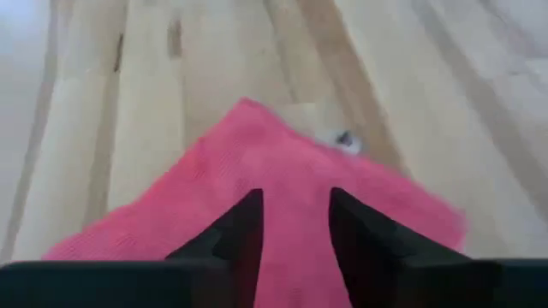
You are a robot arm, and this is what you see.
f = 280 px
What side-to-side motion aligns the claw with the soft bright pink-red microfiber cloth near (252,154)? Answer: Left: 2.3 cm.
